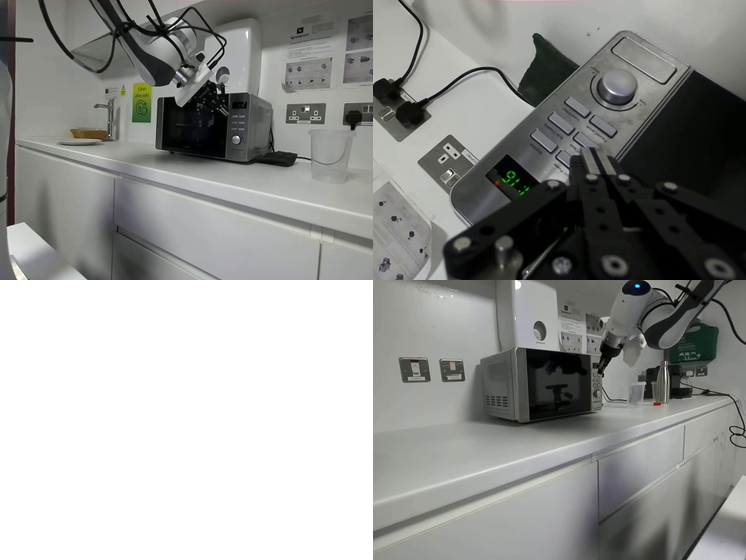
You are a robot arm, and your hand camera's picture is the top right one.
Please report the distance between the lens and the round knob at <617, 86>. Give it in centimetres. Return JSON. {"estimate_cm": 22.5}
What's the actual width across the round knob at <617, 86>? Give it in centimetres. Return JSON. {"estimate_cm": 3.1}
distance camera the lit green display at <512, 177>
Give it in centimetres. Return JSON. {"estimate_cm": 19.9}
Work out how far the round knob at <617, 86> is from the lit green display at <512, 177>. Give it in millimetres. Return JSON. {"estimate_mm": 116}
